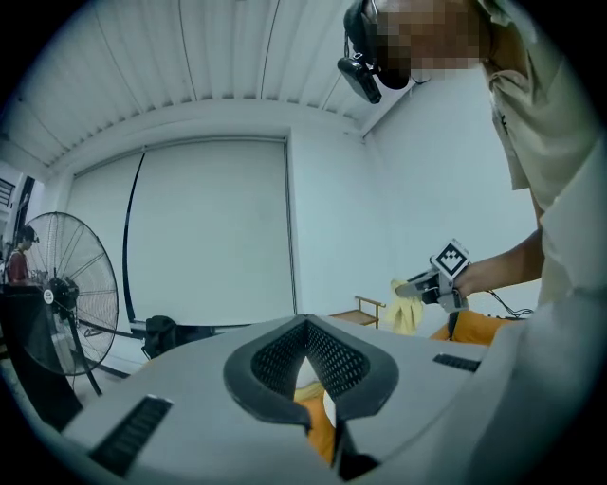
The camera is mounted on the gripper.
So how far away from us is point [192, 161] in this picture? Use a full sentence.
Looking through the camera, point [192, 161] is about 45.9 inches away.

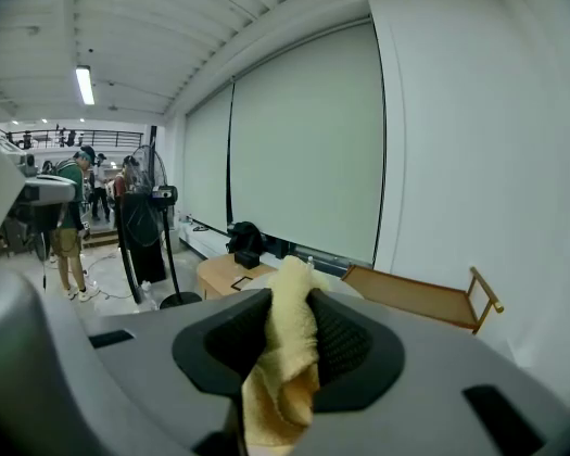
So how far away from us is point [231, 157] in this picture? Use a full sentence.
Looking through the camera, point [231, 157] is about 73.2 inches away.

